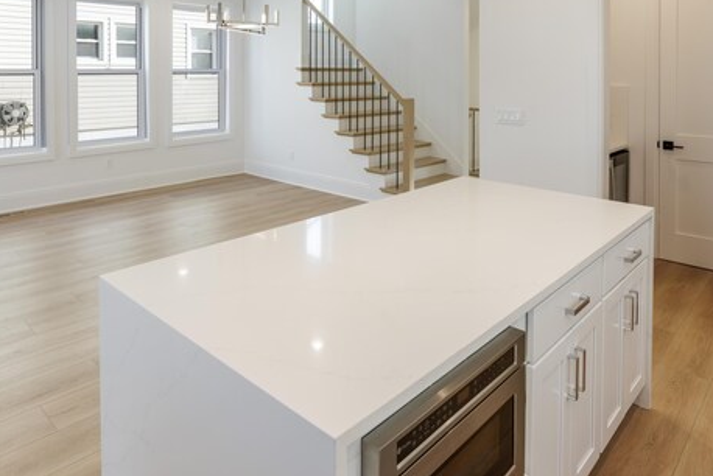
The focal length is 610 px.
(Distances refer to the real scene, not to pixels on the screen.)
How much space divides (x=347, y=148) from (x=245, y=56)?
2285 millimetres

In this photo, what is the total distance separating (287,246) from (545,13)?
3.07m

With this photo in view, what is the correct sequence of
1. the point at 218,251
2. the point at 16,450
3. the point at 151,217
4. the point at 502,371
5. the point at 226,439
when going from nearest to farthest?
1. the point at 226,439
2. the point at 502,371
3. the point at 218,251
4. the point at 16,450
5. the point at 151,217

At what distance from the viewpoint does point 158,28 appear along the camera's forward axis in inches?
281

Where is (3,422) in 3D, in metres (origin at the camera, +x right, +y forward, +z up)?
(-1.45, 2.46, -0.76)

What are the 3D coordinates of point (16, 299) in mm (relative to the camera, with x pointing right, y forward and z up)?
(-2184, 3815, -395)

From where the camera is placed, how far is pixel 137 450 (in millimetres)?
1468

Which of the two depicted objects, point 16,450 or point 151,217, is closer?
point 16,450

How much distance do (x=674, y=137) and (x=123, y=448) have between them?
4.46 meters

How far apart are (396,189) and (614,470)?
4.80 metres

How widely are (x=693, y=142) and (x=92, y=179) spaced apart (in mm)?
5960

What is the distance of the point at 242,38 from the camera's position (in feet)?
26.8

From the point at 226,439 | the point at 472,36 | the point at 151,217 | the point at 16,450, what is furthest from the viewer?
the point at 472,36

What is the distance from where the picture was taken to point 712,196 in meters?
4.53

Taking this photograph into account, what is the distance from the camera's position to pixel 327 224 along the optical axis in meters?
2.23

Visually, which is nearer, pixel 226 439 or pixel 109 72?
pixel 226 439

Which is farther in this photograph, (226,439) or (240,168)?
(240,168)

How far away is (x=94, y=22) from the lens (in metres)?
6.75

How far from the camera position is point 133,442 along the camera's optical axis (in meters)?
1.49

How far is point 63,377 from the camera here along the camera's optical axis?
285 cm

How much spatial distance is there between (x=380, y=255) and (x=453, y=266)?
23cm

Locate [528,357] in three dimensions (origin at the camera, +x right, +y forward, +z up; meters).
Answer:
(0.43, 1.59, -0.30)

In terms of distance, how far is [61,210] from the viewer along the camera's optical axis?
633 centimetres
